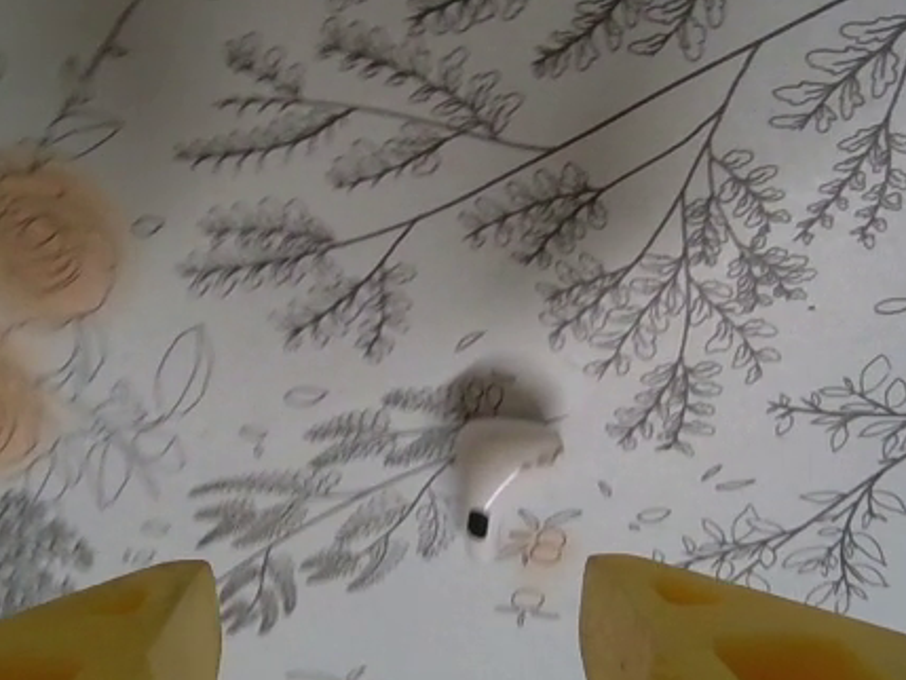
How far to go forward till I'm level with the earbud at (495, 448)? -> It's 38 mm.
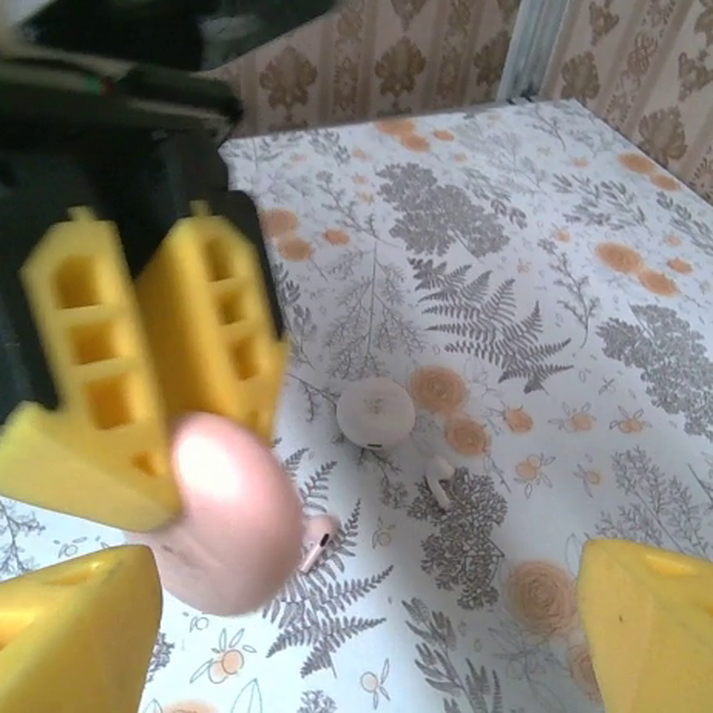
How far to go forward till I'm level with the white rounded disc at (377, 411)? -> It's 251 mm.
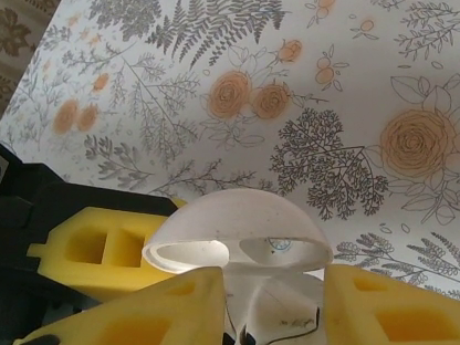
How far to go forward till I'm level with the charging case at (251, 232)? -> It's 9 mm.
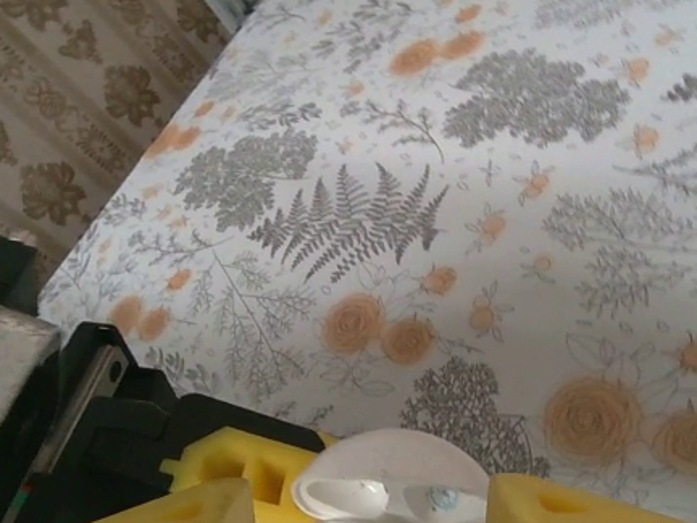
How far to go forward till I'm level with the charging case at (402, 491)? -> It's 33 mm.
